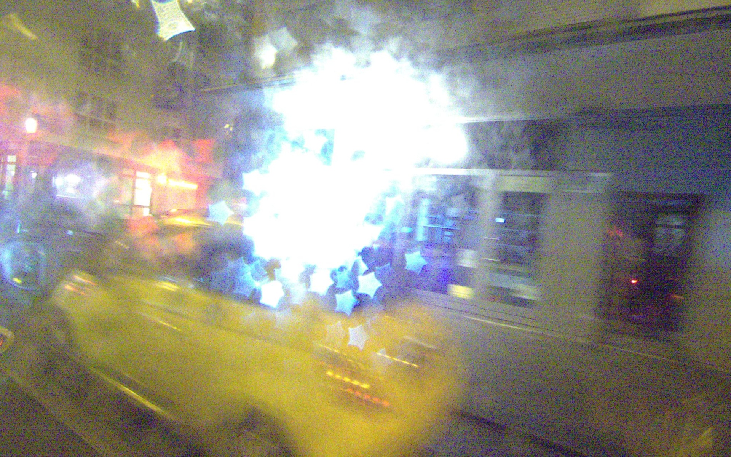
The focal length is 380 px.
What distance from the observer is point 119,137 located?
1867 cm

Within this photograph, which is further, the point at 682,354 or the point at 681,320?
the point at 681,320

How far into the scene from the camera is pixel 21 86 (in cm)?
1738

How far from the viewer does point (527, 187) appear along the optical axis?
620cm

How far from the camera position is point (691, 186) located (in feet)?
16.8

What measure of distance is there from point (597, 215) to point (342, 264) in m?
5.04

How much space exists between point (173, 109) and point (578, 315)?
22.2ft

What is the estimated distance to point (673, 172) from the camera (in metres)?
5.22

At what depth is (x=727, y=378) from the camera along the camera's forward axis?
472cm

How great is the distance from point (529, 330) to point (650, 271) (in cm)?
1055

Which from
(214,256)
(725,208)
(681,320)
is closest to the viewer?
(214,256)

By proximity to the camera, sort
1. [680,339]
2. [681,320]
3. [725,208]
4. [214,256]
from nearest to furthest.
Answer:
1. [214,256]
2. [725,208]
3. [680,339]
4. [681,320]

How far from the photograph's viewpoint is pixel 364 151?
25.6 ft

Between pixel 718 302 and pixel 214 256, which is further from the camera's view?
pixel 718 302

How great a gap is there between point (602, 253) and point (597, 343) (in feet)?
4.30

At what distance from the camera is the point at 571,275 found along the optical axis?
19.1ft

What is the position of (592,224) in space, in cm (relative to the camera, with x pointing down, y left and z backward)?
(-20, -344, -572)

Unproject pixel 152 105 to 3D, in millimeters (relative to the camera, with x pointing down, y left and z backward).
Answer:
(-1860, 3120, -5457)

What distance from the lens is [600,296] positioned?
221 inches

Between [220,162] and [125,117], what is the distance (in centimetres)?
577

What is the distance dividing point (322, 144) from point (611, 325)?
653cm

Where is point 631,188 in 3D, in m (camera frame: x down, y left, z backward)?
(-0.71, -3.85, -5.48)

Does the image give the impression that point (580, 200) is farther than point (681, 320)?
No
